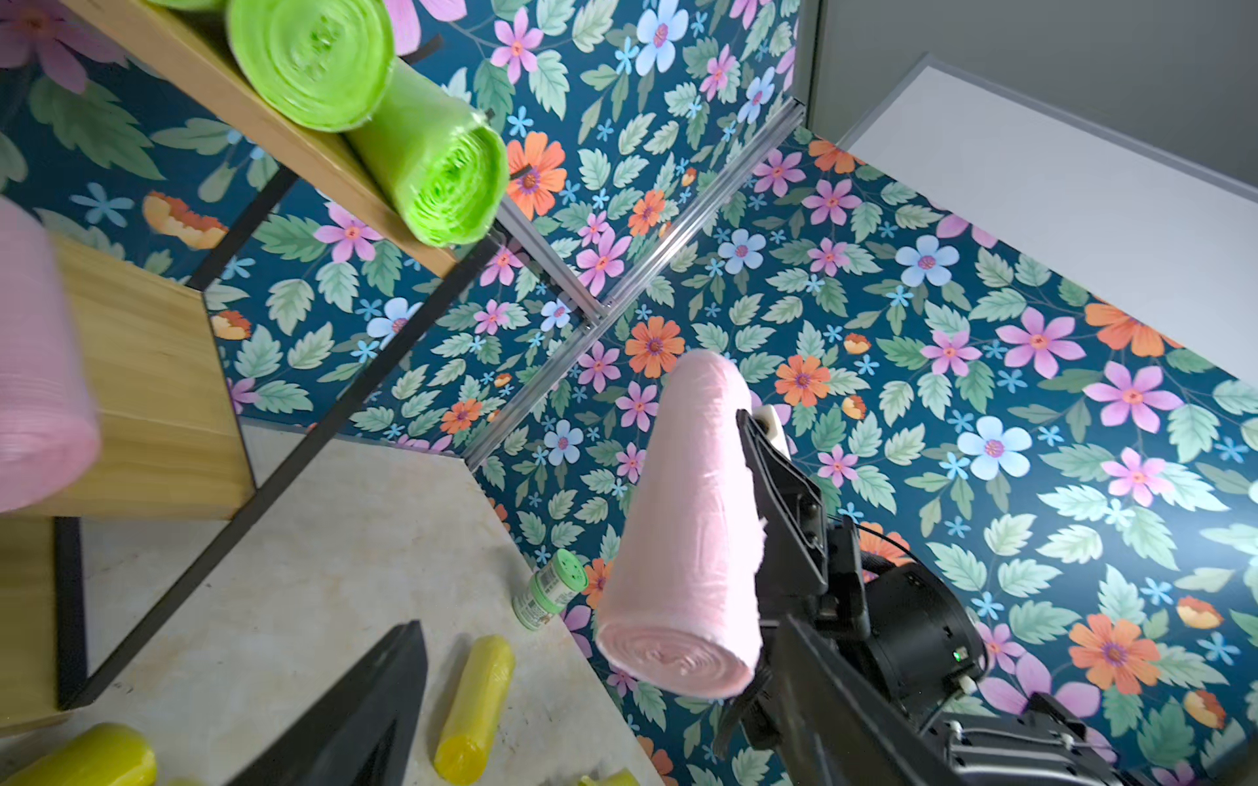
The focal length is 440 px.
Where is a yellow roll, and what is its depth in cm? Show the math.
Location: (469, 729)
Endpoints: (453, 703), (499, 717)
Size in the image = sqrt((499 - 453)**2 + (717 - 703)**2) = 48 px
Real size ~ 4.9 cm
Distance from the camera = focal length * real size / size in the image = 440 * 4.9 / 48 = 44.9 cm
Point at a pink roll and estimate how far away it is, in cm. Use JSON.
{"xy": [679, 615], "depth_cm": 12.3}
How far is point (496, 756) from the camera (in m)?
0.478
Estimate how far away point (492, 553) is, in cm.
76.1
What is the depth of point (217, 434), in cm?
25.8
